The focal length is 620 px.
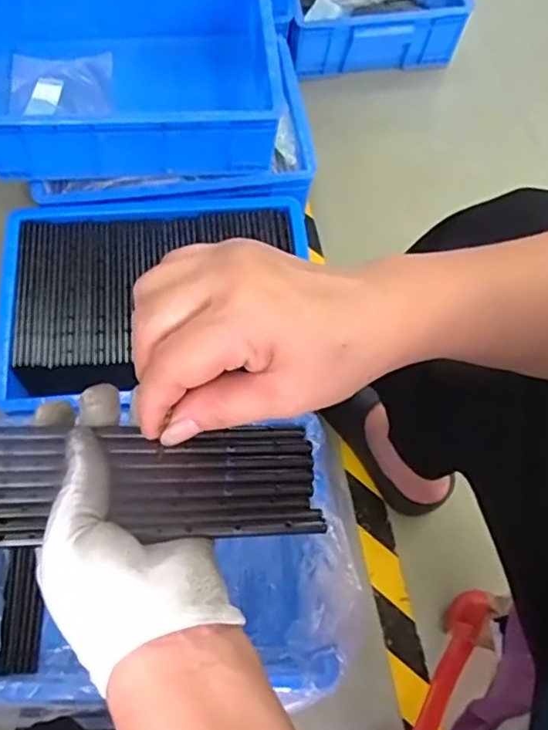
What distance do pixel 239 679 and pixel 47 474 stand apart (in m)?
0.134

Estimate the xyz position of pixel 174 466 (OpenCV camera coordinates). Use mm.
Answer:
(-53, 54, 316)

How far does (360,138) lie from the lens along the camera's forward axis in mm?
1138

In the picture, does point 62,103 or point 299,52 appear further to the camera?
point 299,52

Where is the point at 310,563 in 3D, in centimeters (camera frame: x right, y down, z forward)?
(3.8, 21.4, 64.9)

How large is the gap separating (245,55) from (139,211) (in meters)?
0.344

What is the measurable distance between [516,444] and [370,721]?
0.417 metres

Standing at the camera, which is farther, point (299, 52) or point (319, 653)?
point (299, 52)

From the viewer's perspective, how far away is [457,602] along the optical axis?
752mm

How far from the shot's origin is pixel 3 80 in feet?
3.085

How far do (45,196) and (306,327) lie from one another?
2.464 ft

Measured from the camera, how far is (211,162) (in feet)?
2.945

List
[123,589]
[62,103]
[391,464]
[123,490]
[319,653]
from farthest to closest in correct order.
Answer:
[62,103]
[391,464]
[319,653]
[123,490]
[123,589]

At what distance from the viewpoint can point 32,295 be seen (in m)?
0.808

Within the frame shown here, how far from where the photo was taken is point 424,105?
3.648 ft

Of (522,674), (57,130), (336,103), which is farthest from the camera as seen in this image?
(336,103)

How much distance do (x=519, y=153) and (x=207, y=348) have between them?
1050 mm

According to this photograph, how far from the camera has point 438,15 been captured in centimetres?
112.0

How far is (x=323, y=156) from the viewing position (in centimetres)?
116.7

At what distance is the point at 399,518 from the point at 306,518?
0.514 metres

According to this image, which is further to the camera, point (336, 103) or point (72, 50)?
point (336, 103)

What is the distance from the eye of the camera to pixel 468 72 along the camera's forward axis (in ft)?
4.231

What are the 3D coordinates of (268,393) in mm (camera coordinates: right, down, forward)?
(-3, 13, 261)
